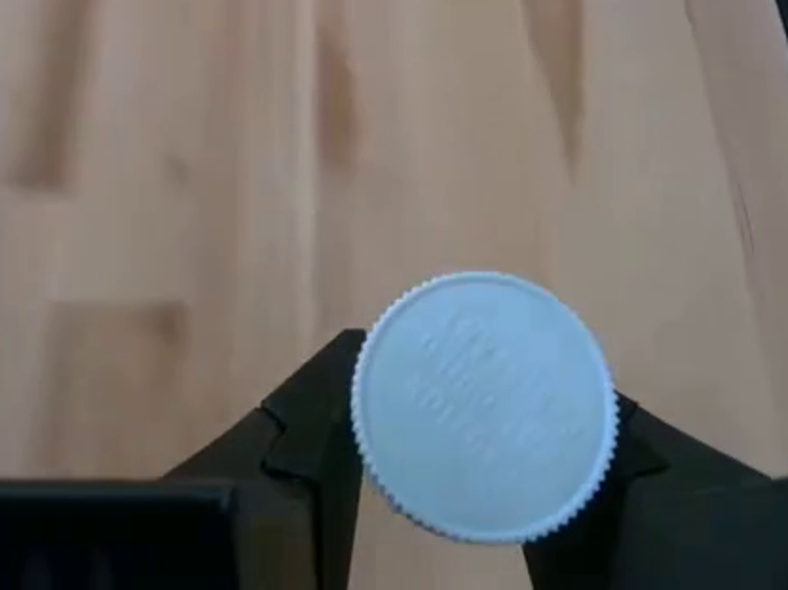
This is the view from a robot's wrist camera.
Can I get the width of the pale whitish medicine bottle at x=485, y=405?
=> 30 mm
